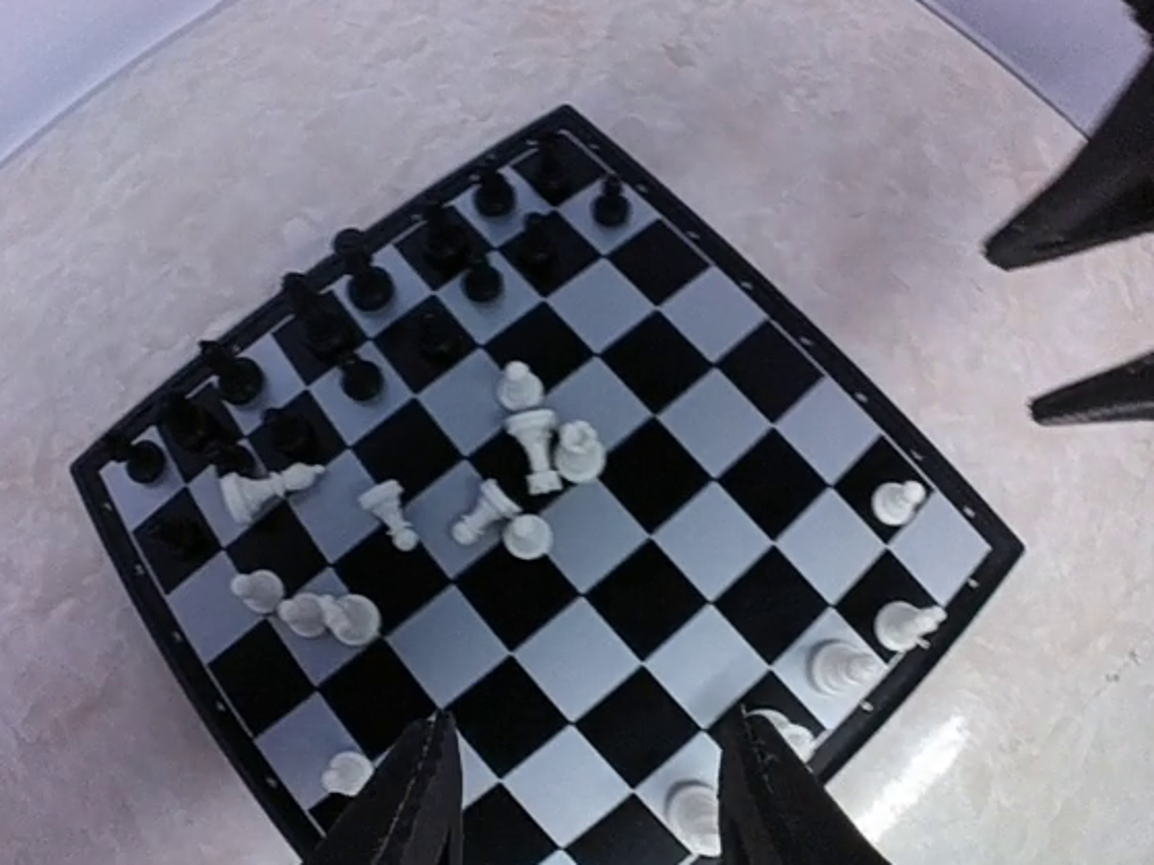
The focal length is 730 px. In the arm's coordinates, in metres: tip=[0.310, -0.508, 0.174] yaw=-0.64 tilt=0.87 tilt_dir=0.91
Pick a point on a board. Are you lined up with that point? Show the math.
Board: pixel (725, 548)
Spot straight below the gripper: (578, 717)
Offset right in the image ≈ 0.052 m
Offset up in the image ≈ 0.057 m
Image right, in the arm's axes = (cos(yaw), sin(yaw)) = (cos(-0.64), sin(-0.64)) = (0.802, -0.597)
Image up, in the arm's axes = (-sin(yaw), cos(yaw)) = (0.597, 0.802)
Move = offset right × image right + offset up × image up = 0.052 × (0.802, -0.597) + 0.057 × (0.597, 0.802) = (0.076, 0.015) m
Goal = tip + move = (0.310, -0.508) + (0.076, 0.015) = (0.386, -0.493) m
Length of the move = √(0.076² + 0.015²) = 0.077 m
Lined up (within 0.02 m)? 0.077 ≥ 0.02, so no
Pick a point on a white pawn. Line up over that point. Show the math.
White pawn: pixel (903, 624)
Spot straight below the gripper: (578, 717)
Offset right in the image ≈ 0.108 m
Offset up in the image ≈ 0.023 m
Image right, in the arm's axes = (cos(yaw), sin(yaw)) = (cos(-0.64), sin(-0.64)) = (0.802, -0.597)
Image up, in the arm's axes = (-sin(yaw), cos(yaw)) = (0.597, 0.802)
Move = offset right × image right + offset up × image up = 0.108 × (0.802, -0.597) + 0.023 × (0.597, 0.802) = (0.100, -0.046) m
Goal = tip + move = (0.310, -0.508) + (0.100, -0.046) = (0.410, -0.554) m
Length of the move = √(0.100² + (-0.046)²) = 0.110 m
Lined up already (within 0.02 m)? 0.110 ≥ 0.02, so no
